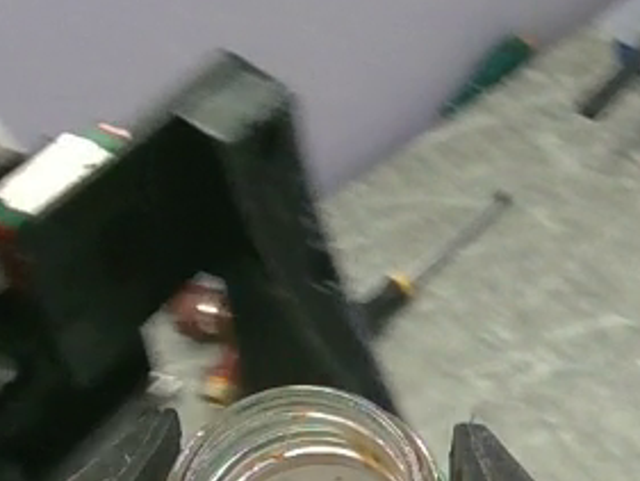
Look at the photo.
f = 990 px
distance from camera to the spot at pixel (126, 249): 19.8 centimeters
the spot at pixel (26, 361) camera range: 20.2 centimeters
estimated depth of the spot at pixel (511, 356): 60.4 centimeters
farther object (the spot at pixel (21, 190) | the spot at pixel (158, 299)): the spot at pixel (158, 299)
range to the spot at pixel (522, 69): 77.6 centimeters
